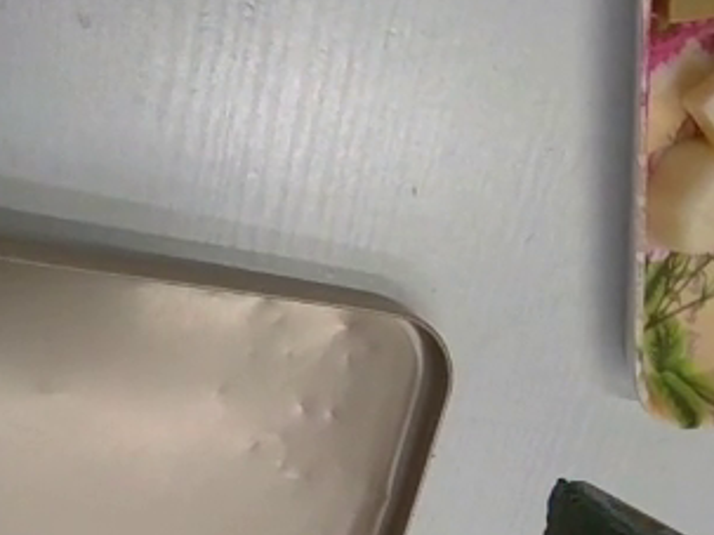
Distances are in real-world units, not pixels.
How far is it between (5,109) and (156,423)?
88mm

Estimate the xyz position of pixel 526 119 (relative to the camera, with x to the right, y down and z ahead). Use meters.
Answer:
(0.043, -0.038, 0.276)

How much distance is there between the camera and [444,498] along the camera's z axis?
0.306 m

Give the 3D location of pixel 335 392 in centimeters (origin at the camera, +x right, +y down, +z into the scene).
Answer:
(-0.6, 3.4, 27.9)

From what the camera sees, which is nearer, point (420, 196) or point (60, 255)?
point (60, 255)

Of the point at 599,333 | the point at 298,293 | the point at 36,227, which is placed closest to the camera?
the point at 36,227

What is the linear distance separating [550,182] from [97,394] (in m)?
0.133

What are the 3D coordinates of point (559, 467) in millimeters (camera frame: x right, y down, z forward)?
(61, 62, 317)

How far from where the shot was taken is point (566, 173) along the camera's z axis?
0.286 m

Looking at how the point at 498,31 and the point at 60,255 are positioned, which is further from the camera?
the point at 498,31

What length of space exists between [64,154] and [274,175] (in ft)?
0.169

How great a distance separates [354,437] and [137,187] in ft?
0.306

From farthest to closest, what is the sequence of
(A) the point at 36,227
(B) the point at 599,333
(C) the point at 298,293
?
(B) the point at 599,333 → (C) the point at 298,293 → (A) the point at 36,227

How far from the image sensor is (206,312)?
0.259 meters

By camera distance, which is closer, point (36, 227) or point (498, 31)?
point (36, 227)

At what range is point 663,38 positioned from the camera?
280mm

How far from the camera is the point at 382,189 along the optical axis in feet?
0.881

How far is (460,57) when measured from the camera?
10.42 inches

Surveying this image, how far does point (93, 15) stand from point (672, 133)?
0.156 meters

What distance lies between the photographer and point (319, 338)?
273 mm

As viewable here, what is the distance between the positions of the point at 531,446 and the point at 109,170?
151mm

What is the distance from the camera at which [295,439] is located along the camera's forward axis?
0.279 meters

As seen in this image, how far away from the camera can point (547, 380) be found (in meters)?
0.305
